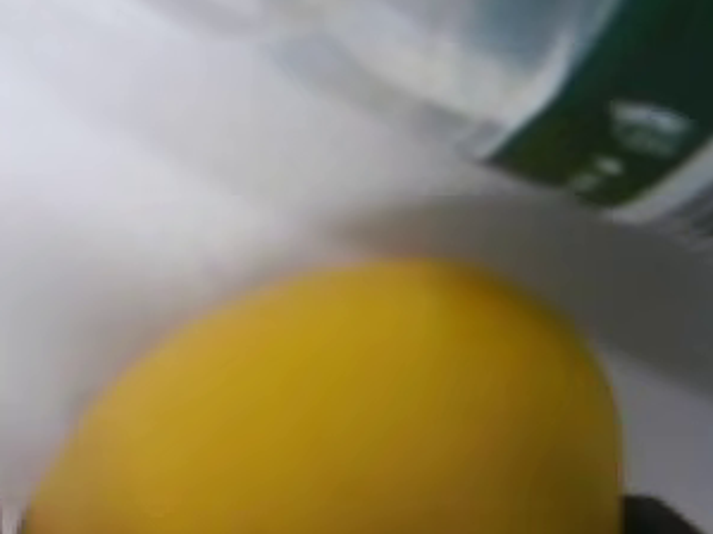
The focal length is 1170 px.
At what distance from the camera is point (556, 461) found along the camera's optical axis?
0.344 ft

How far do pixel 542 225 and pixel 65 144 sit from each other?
0.054 meters

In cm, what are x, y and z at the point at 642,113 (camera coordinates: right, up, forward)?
(1.8, 1.0, 7.8)

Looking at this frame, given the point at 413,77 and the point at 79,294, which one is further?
the point at 79,294

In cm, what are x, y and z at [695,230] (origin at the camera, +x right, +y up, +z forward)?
(2.5, 0.3, 8.8)

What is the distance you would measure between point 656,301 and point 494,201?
2.2 centimetres

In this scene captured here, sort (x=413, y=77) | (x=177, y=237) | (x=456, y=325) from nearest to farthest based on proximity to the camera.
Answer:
(x=413, y=77)
(x=456, y=325)
(x=177, y=237)

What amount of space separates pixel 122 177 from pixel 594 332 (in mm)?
57

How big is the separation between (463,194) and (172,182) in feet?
0.106

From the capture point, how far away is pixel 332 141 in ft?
0.422

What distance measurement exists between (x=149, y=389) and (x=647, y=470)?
0.215 feet

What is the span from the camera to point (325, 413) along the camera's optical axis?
10.1 cm

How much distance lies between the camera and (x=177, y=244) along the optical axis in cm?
13.2

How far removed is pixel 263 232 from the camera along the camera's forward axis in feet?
0.432

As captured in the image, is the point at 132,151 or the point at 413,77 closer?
the point at 413,77

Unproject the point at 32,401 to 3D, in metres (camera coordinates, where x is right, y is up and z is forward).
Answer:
(-0.039, -0.016, 0.138)

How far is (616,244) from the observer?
0.134 metres

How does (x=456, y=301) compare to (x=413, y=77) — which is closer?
(x=413, y=77)

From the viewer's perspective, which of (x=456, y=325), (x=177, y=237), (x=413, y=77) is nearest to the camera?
(x=413, y=77)

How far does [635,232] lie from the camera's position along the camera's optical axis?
5.27 inches

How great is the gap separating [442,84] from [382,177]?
0.046m

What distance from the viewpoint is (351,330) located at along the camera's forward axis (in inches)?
4.22

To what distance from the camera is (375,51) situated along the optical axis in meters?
0.084
